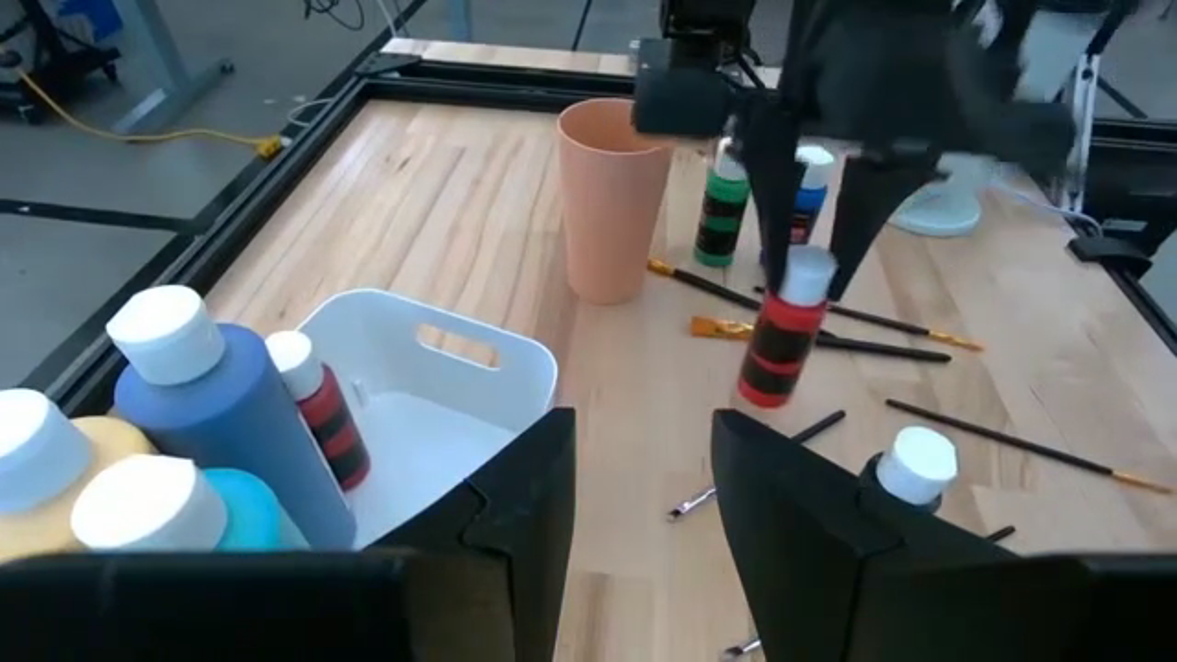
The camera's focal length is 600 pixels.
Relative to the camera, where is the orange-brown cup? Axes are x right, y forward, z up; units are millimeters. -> (13, 379, 90)
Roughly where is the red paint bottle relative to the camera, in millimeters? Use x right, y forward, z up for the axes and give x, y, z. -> (101, 325, -7)
